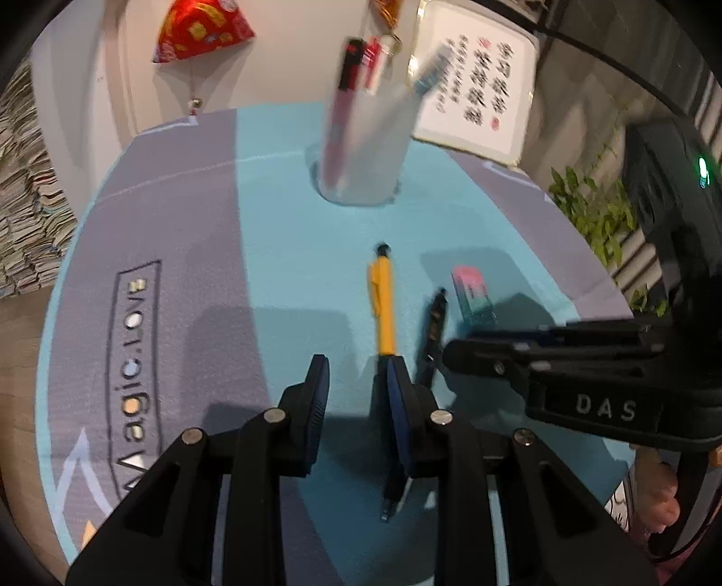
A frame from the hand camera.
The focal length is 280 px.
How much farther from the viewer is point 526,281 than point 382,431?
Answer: 0.081 metres
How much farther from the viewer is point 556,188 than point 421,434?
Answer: 0.418 metres
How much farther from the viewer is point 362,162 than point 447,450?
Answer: 0.116 metres
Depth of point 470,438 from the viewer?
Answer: 0.066 metres
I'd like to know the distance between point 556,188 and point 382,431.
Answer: 0.649 metres
